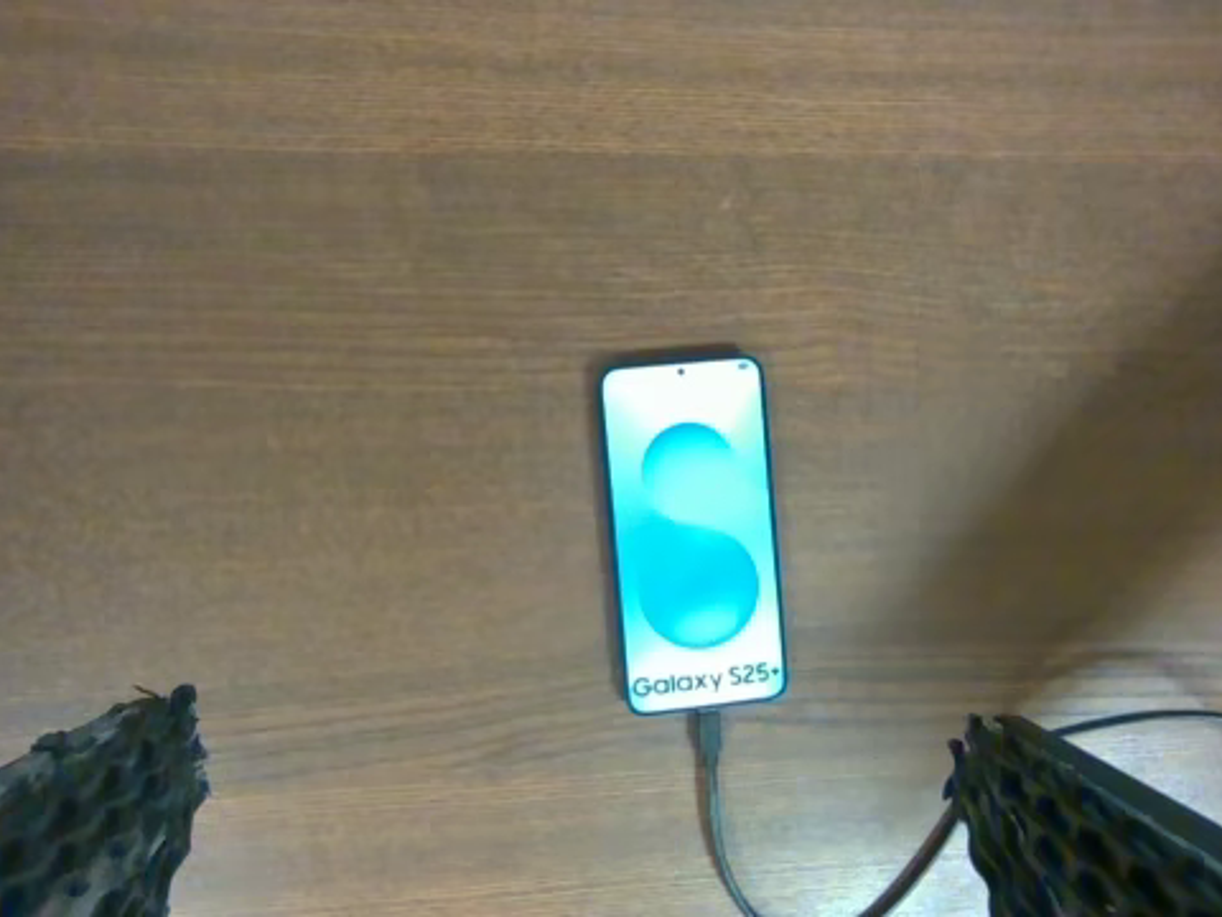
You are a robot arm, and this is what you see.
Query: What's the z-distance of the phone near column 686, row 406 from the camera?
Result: 37.3 cm
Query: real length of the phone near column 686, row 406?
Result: 15.8 cm
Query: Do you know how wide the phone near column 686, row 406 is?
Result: 7.6 cm
